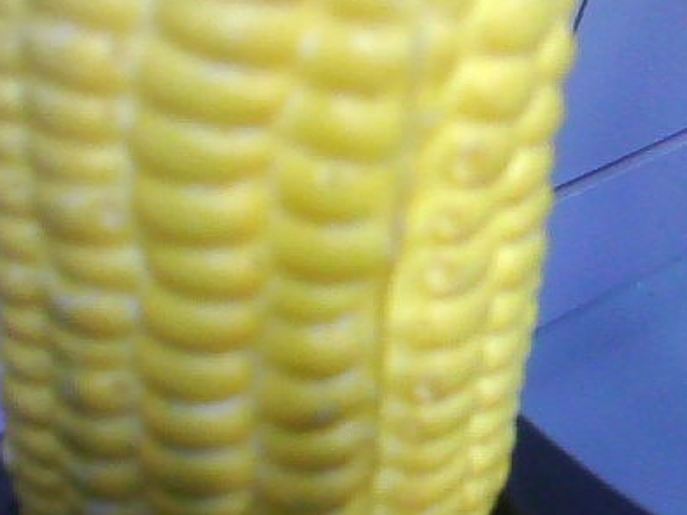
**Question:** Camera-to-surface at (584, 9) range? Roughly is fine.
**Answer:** 79 cm

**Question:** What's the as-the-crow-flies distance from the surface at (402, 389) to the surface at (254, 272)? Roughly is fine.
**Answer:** 2 cm

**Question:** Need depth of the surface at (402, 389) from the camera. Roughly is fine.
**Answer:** 8 cm

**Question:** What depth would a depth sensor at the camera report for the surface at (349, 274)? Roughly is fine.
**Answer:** 7 cm

